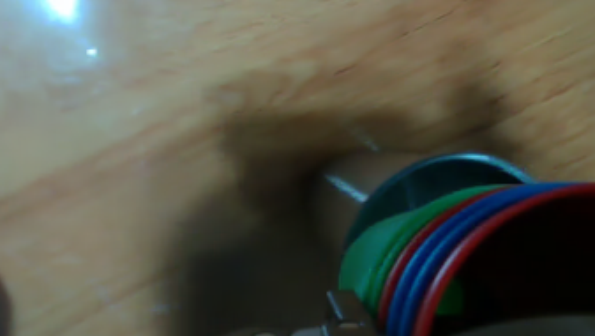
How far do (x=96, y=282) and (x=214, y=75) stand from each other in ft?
0.412

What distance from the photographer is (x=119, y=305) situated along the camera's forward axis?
1.389 feet

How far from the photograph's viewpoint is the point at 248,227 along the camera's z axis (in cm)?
43.2

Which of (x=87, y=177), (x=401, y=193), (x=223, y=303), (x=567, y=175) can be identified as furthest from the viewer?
(x=567, y=175)

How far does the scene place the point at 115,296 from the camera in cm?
42.2

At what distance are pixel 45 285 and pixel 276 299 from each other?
0.406 ft

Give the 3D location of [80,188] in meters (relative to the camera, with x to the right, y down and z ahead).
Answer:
(-0.113, 0.011, 0.409)

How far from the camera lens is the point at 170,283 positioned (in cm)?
42.8

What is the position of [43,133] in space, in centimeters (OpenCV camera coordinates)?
(-13.0, -1.7, 40.1)

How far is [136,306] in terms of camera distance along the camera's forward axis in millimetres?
426

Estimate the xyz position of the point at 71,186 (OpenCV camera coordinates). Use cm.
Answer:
(-11.7, 1.0, 40.8)

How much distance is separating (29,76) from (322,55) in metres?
0.153

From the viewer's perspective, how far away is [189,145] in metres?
0.418

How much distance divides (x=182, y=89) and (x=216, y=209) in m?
0.067

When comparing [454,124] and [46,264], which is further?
[454,124]

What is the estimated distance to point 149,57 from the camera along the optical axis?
40.7 centimetres

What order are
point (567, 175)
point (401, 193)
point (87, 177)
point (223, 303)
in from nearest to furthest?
point (401, 193), point (87, 177), point (223, 303), point (567, 175)

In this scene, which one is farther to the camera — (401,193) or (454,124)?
(454,124)

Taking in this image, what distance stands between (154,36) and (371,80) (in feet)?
0.390

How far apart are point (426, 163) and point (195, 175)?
0.507 feet

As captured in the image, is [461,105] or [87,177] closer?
[87,177]

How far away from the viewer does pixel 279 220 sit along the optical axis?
435 millimetres

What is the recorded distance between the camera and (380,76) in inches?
17.10
